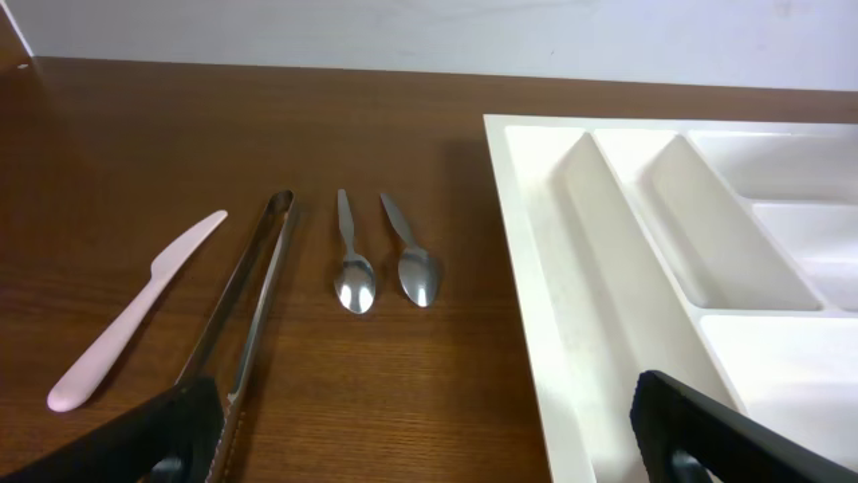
Input: Should the hand be moved left or right to match up with the pale plastic knife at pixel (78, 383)? Reply in plain English.
Output: The side of the gripper that the pale plastic knife is on is the left.
Input: Which way is the tray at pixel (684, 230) from the fingertips, left or right, and how far? Reply in plain English.
Output: The left-right offset of the tray with respect to the end effector is 20.8 cm to the right.
Input: Quick check: fingertips to the tray, along the approach axis, how far? Reply in plain English.
Output: Along where the gripper points, the separation between its tips and the tray is 25.3 cm.
Input: How much reach is still needed along the approach axis to get level with the pale plastic knife? Reply in plain English.
Output: In the pointing direction, the distance still to close between the jaws and the pale plastic knife is 10.9 cm.
